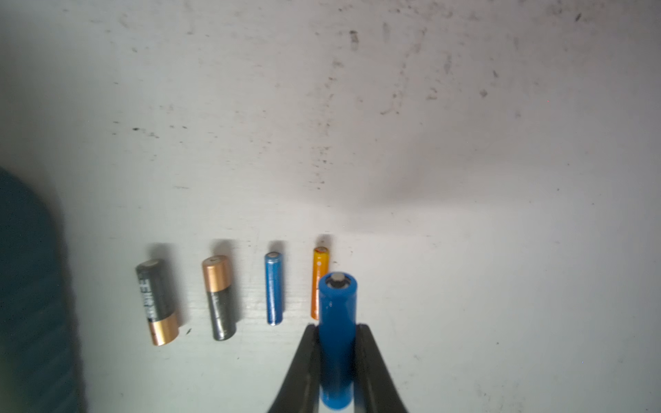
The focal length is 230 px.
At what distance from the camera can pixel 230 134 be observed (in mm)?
131

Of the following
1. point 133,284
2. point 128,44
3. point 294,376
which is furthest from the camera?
point 133,284

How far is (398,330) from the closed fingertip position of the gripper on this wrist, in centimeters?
8.9

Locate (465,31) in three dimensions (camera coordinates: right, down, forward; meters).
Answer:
(0.075, -0.090, 0.128)

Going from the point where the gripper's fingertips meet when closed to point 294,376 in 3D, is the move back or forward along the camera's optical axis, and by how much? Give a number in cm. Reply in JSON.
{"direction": "back", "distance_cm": 2.7}

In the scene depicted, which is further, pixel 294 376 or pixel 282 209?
pixel 282 209

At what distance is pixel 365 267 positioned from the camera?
0.500 ft

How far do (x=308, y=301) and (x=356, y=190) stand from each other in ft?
0.251

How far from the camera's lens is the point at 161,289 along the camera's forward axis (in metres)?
0.138

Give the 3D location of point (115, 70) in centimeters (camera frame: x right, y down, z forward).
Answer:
(-11.3, -6.6, 12.2)

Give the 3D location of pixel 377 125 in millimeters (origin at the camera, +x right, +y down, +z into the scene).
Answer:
(27, -44, 135)

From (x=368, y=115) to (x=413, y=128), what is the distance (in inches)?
1.10

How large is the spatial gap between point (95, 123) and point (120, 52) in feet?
0.125

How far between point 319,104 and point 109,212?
0.445 feet

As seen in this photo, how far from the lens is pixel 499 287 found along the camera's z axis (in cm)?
16.2

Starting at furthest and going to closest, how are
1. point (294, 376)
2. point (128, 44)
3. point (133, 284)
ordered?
point (133, 284)
point (128, 44)
point (294, 376)

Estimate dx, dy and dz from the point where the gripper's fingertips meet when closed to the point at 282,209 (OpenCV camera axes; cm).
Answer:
(-3.0, -4.9, 4.6)

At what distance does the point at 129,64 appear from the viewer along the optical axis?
0.398 feet

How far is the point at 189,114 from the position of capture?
0.419 ft

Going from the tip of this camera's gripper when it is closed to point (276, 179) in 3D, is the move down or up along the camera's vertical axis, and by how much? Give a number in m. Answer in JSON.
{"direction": "up", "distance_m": 0.065}

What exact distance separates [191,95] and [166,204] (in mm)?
60

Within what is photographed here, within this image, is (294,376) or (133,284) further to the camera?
(133,284)

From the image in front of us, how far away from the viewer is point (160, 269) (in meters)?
0.138

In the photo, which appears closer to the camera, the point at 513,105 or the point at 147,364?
the point at 513,105

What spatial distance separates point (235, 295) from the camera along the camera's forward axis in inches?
5.96

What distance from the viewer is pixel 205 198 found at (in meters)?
0.137

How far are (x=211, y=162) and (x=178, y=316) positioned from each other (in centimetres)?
9.9
